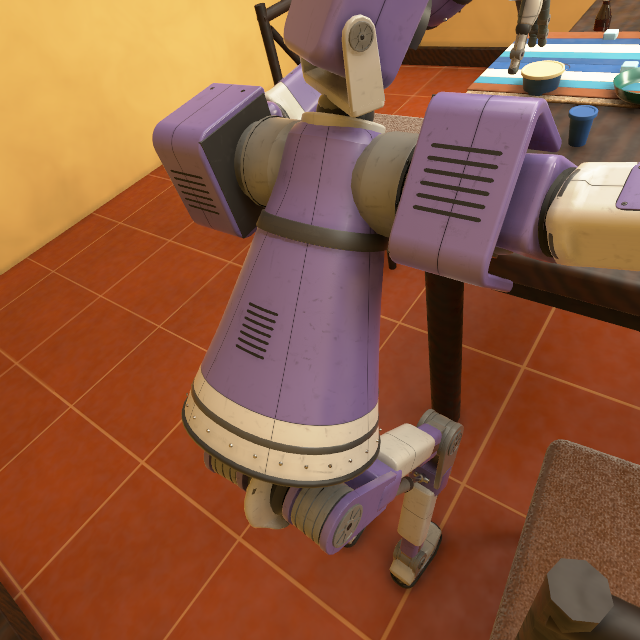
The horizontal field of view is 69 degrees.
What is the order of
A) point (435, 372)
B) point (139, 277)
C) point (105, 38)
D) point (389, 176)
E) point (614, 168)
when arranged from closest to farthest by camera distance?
point (614, 168) < point (389, 176) < point (435, 372) < point (139, 277) < point (105, 38)

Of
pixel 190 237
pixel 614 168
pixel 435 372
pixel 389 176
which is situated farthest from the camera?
pixel 190 237

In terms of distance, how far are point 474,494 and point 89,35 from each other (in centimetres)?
306.7

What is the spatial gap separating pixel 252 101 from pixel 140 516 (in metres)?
1.360

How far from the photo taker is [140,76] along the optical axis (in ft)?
9.812

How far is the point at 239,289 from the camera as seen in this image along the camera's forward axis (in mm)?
598

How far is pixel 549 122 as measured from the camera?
0.435 metres

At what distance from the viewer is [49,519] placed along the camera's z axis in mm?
1558

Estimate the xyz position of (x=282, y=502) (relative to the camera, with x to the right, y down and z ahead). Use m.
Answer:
(-0.055, 0.265, 0.682)

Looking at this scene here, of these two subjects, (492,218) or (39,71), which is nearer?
(492,218)

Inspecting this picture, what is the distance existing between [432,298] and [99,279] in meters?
1.984

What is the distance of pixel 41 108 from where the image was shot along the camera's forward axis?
260.4cm

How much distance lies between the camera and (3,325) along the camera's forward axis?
2361 mm

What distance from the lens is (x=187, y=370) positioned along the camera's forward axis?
6.229ft

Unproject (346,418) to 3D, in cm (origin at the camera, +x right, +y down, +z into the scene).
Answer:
(3.2, 11.8, 56.4)

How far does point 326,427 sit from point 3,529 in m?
1.578

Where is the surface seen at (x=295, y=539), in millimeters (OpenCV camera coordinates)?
(-71, 634, 1356)

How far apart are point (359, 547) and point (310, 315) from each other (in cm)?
100.4

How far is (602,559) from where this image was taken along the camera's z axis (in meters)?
0.765

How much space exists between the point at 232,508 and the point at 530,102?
1.386m

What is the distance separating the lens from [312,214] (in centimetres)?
54.1

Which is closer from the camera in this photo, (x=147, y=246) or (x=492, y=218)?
(x=492, y=218)

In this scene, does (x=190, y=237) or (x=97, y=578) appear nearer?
(x=97, y=578)
